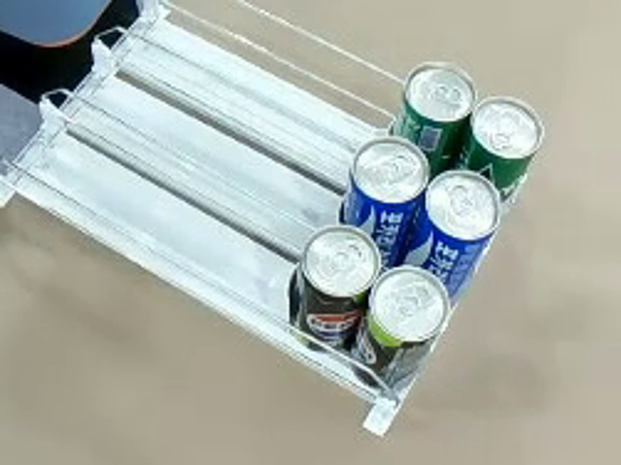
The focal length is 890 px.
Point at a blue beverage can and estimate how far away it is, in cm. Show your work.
Pixel: (458, 221)
Edge pixels: (422, 214), (486, 246)
Size in pixels = sqrt((486 - 422)**2 + (246 - 214)**2) = 72 px
Real size ~ 4.8 cm
Distance = focal length * real size / size in pixels = 890 * 4.8 / 72 = 59.3 cm
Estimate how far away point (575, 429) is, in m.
0.644
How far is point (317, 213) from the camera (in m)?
0.719
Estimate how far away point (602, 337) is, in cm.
67.7
